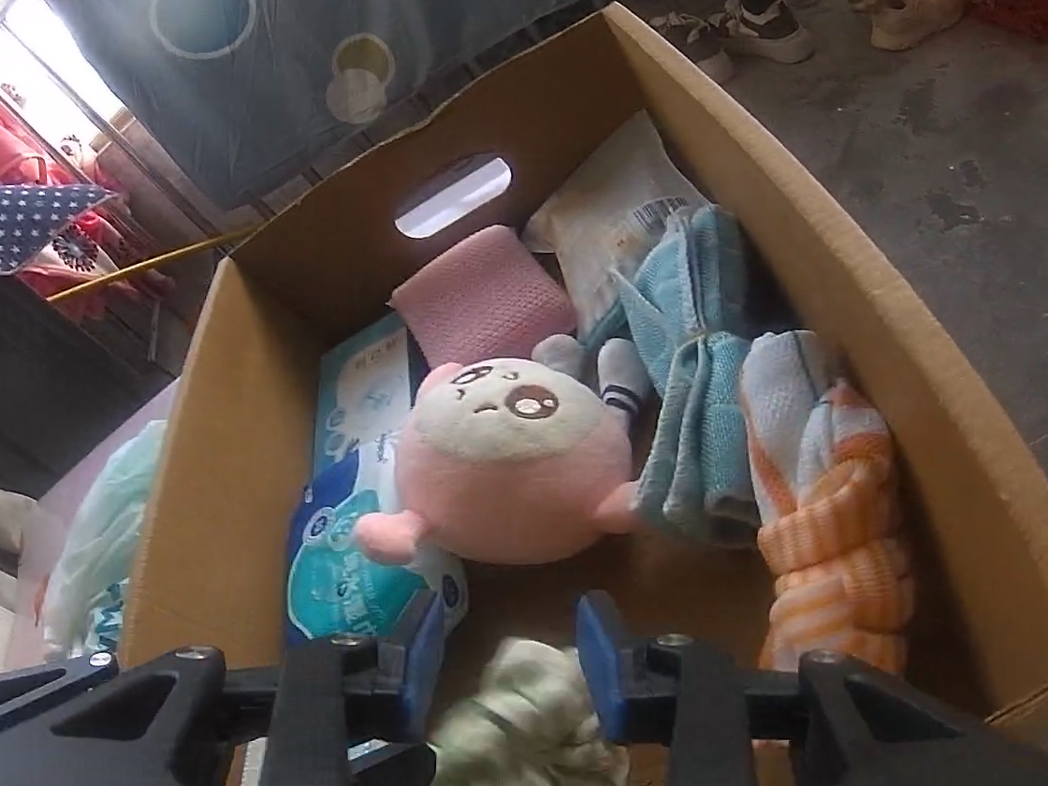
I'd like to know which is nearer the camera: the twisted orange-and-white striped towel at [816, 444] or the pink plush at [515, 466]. The twisted orange-and-white striped towel.
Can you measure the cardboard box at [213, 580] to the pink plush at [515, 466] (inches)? 5.9 in.
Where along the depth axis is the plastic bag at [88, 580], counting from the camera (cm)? 31.8 cm.
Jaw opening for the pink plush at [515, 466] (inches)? 3.5 in.
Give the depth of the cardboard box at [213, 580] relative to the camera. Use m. 0.287 m.
